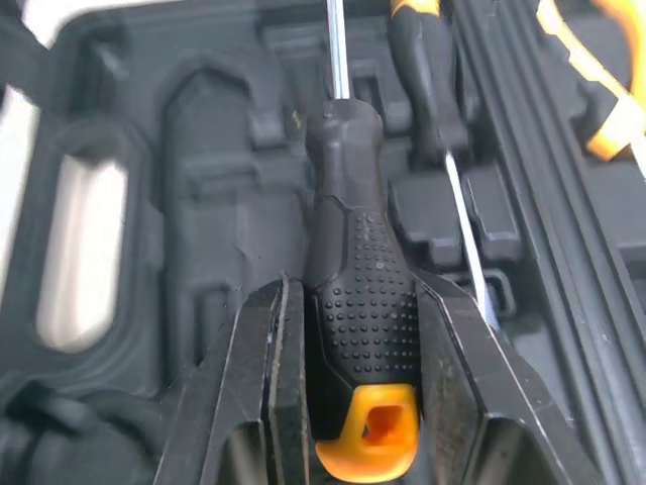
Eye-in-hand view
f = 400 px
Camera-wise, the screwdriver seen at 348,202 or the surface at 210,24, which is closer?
The screwdriver seen at 348,202.
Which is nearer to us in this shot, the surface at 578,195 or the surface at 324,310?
The surface at 324,310.
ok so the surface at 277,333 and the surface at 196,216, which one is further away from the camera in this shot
The surface at 196,216.
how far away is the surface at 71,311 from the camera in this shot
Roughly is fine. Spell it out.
One hundred forty-five millimetres.
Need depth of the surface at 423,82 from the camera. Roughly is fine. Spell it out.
One hundred sixty millimetres.
